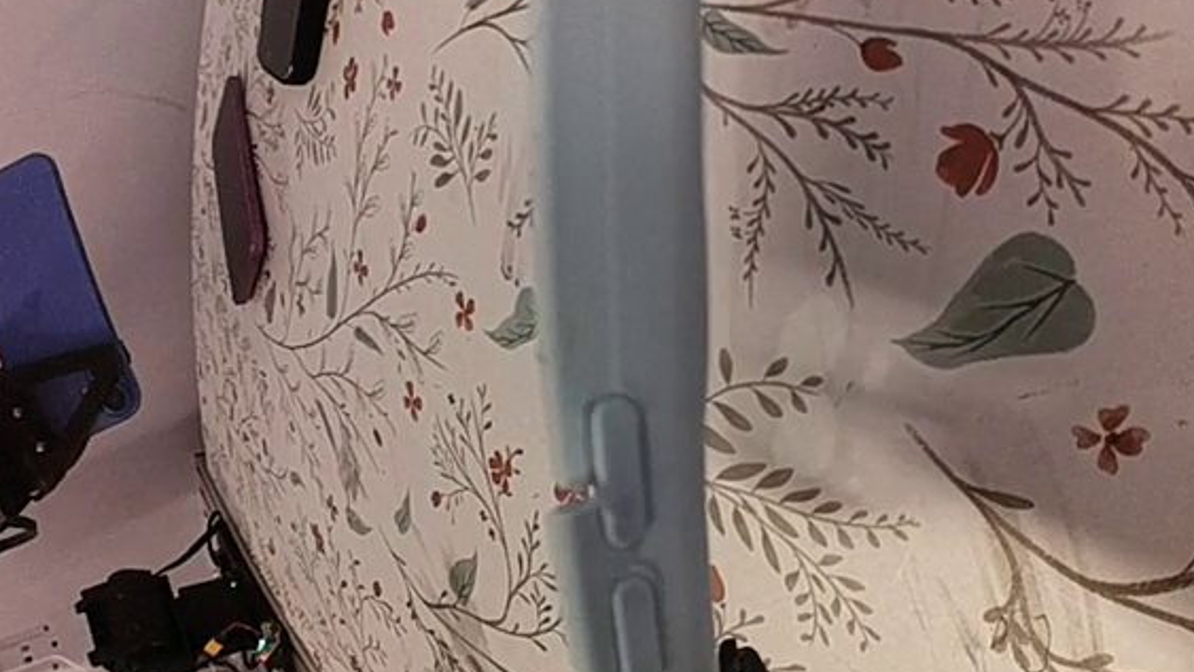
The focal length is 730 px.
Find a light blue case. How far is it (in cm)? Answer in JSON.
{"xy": [616, 73], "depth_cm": 4.5}
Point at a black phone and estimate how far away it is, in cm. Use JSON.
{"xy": [234, 162], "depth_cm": 38.9}
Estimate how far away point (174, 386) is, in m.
0.636
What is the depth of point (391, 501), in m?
0.274
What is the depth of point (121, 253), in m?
0.564
